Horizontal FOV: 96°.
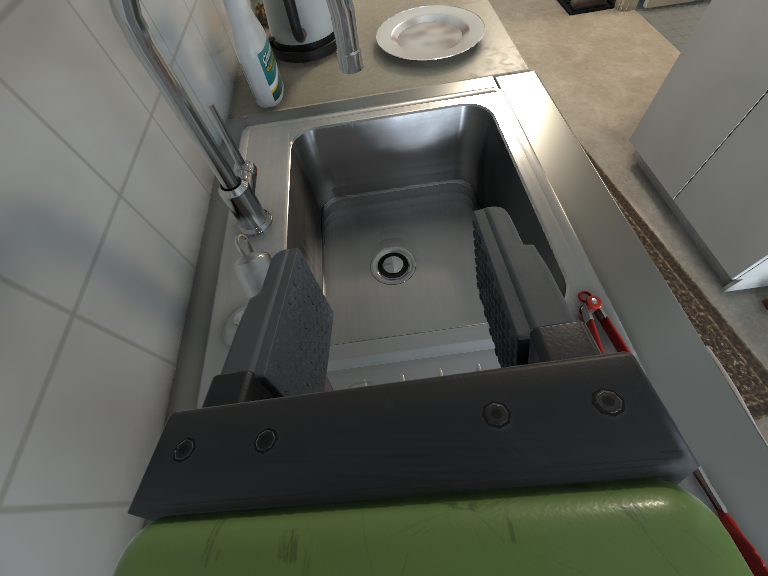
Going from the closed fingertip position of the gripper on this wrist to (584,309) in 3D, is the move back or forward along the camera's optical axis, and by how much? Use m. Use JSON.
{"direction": "forward", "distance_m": 0.270}

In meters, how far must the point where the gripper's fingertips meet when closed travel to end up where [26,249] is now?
0.330

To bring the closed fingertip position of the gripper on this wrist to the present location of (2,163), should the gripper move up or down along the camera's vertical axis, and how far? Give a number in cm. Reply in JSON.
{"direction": "up", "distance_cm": 9.0}

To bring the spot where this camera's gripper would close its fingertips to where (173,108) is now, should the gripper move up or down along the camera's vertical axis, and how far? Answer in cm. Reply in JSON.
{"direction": "up", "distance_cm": 18.4}

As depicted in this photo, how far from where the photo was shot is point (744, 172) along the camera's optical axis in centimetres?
116.8

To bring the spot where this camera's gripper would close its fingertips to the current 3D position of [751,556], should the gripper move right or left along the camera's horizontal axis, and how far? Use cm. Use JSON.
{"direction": "right", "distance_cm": 29.3}

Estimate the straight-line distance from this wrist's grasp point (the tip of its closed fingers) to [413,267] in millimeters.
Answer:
548

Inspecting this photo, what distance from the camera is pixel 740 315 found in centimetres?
130.0

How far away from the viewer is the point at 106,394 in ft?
1.095

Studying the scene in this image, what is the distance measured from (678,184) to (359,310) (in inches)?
61.79

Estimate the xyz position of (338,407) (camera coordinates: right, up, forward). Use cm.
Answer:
(-0.9, -2.3, 6.7)

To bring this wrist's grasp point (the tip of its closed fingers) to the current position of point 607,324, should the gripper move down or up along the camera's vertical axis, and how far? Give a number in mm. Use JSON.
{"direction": "down", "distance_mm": 48}

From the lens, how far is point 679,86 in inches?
53.70

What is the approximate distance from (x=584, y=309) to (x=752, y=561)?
24.0cm

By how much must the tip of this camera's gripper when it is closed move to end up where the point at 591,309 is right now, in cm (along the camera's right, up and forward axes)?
(23.3, -3.2, 26.2)

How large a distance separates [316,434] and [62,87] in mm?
459

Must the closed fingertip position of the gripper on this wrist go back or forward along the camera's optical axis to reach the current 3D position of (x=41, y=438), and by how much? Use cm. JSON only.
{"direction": "forward", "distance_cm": 13.9}

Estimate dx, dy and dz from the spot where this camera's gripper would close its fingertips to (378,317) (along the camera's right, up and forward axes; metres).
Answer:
(-0.014, -0.061, 0.499)

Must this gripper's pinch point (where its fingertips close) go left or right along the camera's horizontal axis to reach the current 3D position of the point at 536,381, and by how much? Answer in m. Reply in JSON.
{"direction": "right", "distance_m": 0.023}

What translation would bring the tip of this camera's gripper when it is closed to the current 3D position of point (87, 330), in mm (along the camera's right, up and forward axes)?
(-282, -47, 192)
